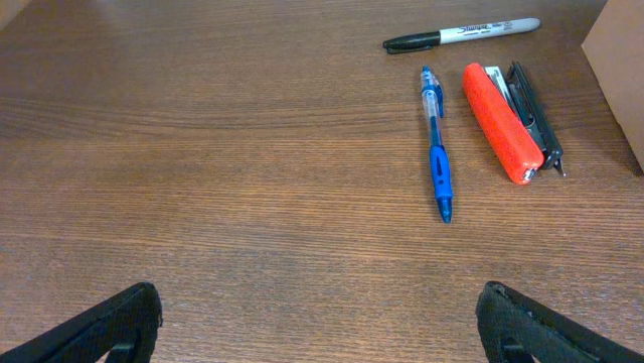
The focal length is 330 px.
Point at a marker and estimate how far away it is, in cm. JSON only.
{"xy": [417, 41], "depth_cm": 29.6}
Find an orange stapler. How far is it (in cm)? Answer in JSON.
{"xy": [517, 150], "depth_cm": 20.5}
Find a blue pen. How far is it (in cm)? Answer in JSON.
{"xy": [433, 91], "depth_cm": 25.9}
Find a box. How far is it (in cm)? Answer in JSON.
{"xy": [614, 43], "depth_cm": 23.2}
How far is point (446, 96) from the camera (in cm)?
26.7
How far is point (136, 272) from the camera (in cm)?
22.4
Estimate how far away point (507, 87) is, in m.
0.243
